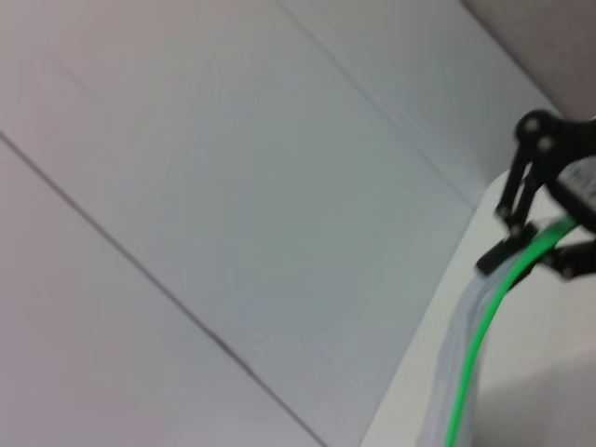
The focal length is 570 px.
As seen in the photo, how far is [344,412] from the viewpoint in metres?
0.519

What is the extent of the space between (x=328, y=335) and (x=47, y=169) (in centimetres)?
28.2

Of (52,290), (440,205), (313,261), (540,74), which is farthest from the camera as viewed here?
(540,74)

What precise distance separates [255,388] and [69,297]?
6.61 inches

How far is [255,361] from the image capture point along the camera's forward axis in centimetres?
48.6

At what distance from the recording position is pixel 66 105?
463mm

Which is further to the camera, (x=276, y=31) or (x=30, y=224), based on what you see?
(x=276, y=31)

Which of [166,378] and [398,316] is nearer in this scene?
[166,378]

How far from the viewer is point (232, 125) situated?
544mm

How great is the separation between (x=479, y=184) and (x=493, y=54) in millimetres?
226

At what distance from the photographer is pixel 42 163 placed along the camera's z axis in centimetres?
44.1

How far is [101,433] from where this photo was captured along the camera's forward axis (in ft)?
1.341

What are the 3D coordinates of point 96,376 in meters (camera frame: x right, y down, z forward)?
(-0.143, 0.110, 0.418)

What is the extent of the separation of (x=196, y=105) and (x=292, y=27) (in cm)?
16.9

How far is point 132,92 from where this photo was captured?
49.8cm

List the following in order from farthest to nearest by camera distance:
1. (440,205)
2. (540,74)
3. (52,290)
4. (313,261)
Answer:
(540,74)
(440,205)
(313,261)
(52,290)

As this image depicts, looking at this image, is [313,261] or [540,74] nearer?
[313,261]

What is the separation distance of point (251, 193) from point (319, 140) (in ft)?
0.366

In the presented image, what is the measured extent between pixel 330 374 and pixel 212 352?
118mm

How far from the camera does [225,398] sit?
0.464 m

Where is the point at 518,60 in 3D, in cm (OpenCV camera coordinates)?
(32.6, -23.8, 82.6)

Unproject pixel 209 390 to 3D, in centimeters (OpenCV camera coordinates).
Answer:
(-6.6, 13.3, 45.8)

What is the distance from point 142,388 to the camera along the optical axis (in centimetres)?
43.2
